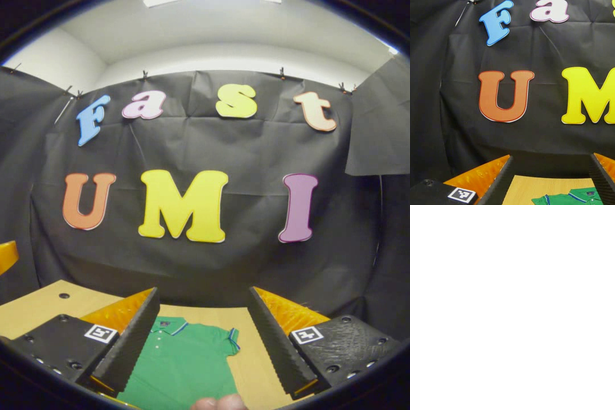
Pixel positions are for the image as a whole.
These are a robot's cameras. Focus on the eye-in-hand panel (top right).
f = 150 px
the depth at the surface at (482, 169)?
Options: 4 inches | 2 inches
4 inches
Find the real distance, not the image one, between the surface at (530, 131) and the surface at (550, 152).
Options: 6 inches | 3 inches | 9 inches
6 inches
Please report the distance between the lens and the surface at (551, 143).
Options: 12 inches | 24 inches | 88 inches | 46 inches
24 inches
